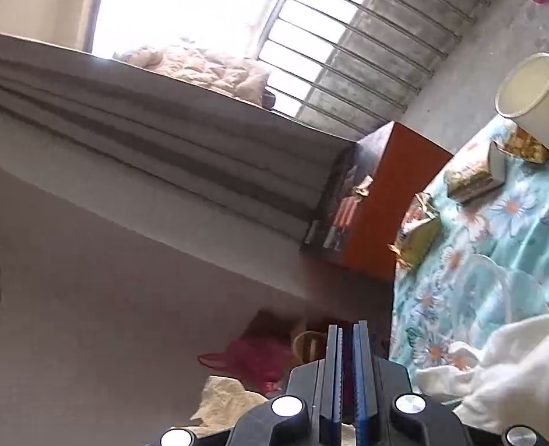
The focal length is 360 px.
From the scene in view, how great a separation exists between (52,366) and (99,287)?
0.547 meters

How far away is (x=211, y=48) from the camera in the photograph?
196.5cm

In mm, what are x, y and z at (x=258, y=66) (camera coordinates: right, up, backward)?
(-123, 914, -1965)

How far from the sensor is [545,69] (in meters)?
0.217

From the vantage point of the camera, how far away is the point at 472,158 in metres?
0.361

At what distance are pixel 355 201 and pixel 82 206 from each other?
3.197 ft

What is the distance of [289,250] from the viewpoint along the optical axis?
145.6 cm

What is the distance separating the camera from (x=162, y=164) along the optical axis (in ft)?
4.575

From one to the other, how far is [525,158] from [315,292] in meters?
1.140

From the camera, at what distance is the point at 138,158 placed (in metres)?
1.382

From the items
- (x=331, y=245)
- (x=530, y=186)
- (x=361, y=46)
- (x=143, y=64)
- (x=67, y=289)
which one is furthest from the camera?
(x=361, y=46)

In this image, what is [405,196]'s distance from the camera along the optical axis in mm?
956

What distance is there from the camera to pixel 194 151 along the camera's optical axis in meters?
1.395

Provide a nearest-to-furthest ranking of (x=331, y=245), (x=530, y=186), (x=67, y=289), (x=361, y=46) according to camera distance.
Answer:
(x=530, y=186) < (x=331, y=245) < (x=67, y=289) < (x=361, y=46)

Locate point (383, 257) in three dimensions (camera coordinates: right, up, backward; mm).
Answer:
(298, -96, -954)

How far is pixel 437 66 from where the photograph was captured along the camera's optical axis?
191.8 centimetres

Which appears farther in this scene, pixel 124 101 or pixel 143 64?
pixel 143 64

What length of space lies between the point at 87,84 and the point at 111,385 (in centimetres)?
130.2

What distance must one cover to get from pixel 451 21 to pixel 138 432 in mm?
2783

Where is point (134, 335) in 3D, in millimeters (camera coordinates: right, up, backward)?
(-643, -479, -1462)

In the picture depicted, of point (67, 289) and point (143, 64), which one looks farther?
point (143, 64)

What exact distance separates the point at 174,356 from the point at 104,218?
67.7 cm

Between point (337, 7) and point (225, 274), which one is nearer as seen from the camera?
point (225, 274)
